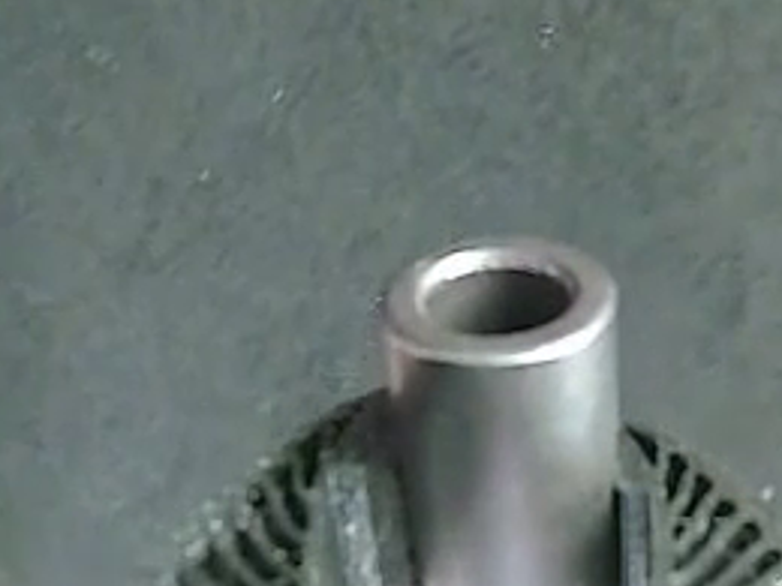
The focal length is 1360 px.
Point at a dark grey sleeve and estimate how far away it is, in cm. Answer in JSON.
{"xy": [500, 434], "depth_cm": 11.4}
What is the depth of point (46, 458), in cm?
27.4
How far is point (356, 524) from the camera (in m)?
0.120
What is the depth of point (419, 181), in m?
0.283
